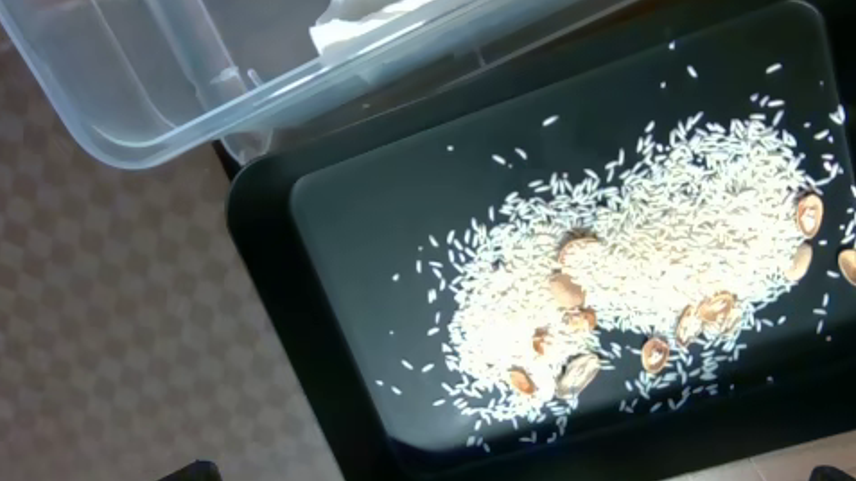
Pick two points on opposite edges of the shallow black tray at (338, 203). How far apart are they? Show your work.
True size ≈ 19.9 cm
Edges: (552, 52), (662, 476)
Size in the image = √((662 - 552)² + (476 - 52)²) = 438 px
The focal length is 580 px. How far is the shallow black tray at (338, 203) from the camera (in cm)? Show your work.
Depth = focal length · true size / size in the image = 580 · 19.9 / 438 = 26.4 cm
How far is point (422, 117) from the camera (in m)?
0.26
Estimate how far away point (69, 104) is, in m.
0.17
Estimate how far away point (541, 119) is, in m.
0.26
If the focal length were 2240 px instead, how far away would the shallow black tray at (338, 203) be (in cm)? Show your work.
Depth = focal length · true size / size in the image = 2240 · 19.9 / 438 = 101.8 cm
